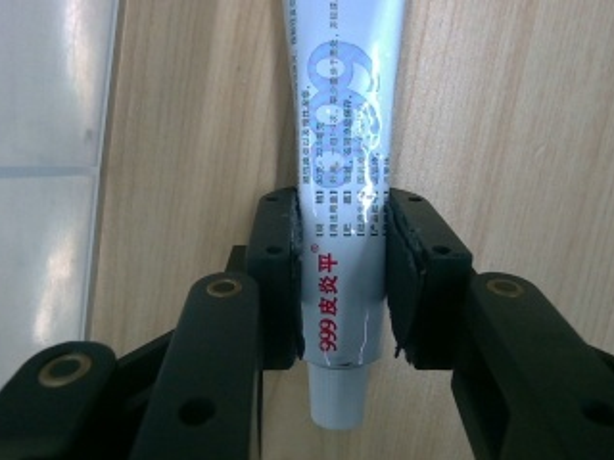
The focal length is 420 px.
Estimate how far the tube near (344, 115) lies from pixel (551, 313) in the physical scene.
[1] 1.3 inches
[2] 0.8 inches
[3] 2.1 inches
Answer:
[3] 2.1 inches
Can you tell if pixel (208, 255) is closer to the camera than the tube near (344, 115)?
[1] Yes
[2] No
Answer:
[2] No
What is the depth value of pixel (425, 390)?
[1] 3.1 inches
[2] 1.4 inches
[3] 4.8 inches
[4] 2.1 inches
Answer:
[3] 4.8 inches
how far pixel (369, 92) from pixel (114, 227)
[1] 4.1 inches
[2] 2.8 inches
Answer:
[2] 2.8 inches
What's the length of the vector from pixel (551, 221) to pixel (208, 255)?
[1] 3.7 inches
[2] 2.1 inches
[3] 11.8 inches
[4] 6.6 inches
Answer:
[1] 3.7 inches
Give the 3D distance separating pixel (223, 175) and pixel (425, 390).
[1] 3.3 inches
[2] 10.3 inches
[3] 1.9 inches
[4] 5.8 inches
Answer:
[1] 3.3 inches
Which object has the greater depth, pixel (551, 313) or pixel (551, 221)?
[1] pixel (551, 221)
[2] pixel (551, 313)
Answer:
[1] pixel (551, 221)
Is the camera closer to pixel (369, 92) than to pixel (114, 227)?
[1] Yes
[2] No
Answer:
[1] Yes
